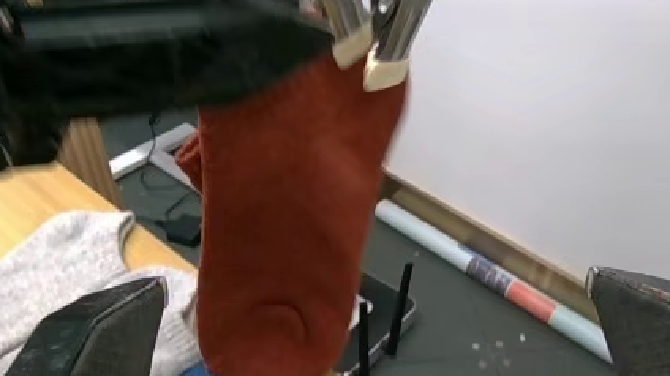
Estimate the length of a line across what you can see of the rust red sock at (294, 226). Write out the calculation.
True size ≈ 7.6 cm
Endpoints: (203, 203), (364, 244)
Apparent size = √((364 - 203)² + (244 - 203)²) = 166 px
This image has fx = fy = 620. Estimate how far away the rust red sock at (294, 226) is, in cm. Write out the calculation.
Distance = focal length · true size / apparent size = 620 · 7.6 / 166 = 28.4 cm
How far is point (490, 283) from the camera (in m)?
1.253
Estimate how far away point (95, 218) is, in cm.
45.0
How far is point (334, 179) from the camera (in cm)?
25.1
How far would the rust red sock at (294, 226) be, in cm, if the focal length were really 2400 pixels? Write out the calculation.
Distance = focal length · true size / apparent size = 2400 · 7.6 / 166 = 109.9 cm
